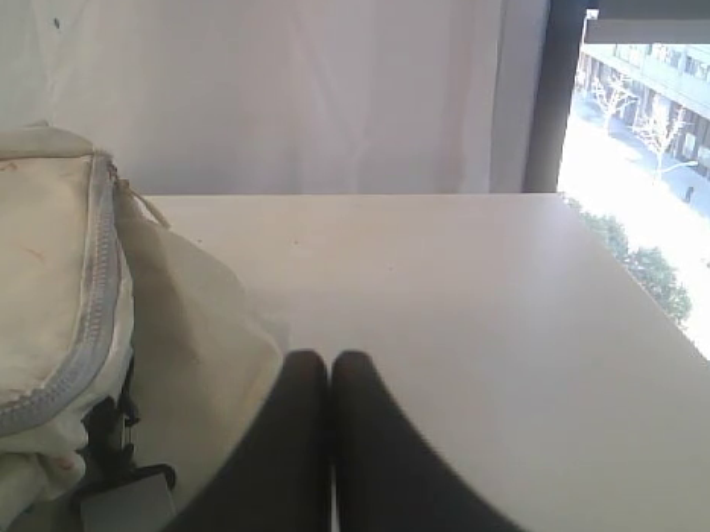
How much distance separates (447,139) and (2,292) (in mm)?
567

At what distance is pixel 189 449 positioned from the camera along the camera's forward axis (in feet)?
1.33

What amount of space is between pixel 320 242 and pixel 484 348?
0.20m

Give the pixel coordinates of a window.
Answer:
(684, 123)

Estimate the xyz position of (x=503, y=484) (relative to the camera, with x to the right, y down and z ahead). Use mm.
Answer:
(78, 115, 412)

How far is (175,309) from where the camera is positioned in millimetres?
434

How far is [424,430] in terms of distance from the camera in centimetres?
44.6

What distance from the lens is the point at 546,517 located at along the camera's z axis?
1.288ft

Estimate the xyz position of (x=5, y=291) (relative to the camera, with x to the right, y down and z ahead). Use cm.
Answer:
(-17.0, 1.2, 35.7)

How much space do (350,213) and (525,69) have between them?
265 millimetres

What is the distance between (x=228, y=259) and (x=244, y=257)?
1.3 cm

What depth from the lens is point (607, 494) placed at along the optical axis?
0.41 m

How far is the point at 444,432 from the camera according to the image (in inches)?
17.56

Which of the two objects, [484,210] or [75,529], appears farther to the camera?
[484,210]

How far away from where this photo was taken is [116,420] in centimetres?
36.8

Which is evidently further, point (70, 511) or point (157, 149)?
point (157, 149)

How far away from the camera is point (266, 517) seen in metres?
0.07

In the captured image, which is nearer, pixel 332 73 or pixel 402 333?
pixel 402 333
